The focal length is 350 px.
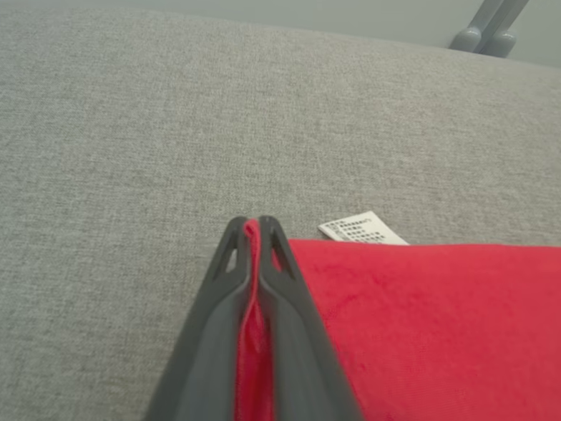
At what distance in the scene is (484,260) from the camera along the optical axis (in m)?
0.160

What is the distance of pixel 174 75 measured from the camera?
189 millimetres

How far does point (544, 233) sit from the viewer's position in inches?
6.60

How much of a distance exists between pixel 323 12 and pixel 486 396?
0.535 meters

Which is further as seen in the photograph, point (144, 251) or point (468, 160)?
point (468, 160)

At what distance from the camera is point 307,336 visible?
0.229 ft

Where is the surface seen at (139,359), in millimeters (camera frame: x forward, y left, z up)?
(109, 46, -49)

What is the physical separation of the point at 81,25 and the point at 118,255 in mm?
174

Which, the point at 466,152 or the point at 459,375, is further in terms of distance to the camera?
the point at 466,152

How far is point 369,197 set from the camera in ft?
0.529

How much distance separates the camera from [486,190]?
177 mm

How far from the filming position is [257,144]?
168 mm

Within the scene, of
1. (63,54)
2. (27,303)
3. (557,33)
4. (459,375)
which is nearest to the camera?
(27,303)

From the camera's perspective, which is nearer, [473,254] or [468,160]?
[473,254]

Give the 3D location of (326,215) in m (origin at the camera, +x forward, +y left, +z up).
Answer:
(0.152, -0.020, -0.002)

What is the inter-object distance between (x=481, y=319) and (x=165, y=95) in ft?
0.591

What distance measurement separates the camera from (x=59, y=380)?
0.102 m

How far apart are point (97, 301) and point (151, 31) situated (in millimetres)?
179

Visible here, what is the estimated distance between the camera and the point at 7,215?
0.127 metres

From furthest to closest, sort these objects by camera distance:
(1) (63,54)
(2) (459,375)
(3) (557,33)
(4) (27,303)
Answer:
1. (3) (557,33)
2. (1) (63,54)
3. (2) (459,375)
4. (4) (27,303)

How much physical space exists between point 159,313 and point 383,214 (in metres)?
0.101

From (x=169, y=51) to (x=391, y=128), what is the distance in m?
0.136

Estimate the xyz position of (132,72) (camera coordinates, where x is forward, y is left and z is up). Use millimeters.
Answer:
(185, 82, 77)
